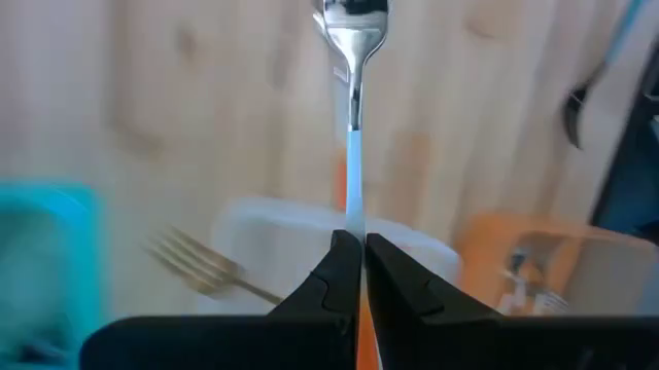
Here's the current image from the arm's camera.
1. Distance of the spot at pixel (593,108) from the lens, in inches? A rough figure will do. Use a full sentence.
From the viewpoint of this photo, the spot at pixel (593,108) is 14 inches away.
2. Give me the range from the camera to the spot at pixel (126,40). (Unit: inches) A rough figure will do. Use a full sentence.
The z-distance from the camera to the spot at pixel (126,40) is 9 inches.
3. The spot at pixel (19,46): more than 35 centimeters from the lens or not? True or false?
false
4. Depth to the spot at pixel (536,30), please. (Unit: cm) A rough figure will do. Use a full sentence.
In this image, the depth of the spot at pixel (536,30) is roughly 30 centimeters.
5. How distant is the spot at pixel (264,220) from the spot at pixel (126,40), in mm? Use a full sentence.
The real-world distance between the spot at pixel (126,40) and the spot at pixel (264,220) is approximately 160 millimeters.
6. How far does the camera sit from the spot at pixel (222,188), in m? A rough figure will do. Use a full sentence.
The depth of the spot at pixel (222,188) is 0.26 meters.
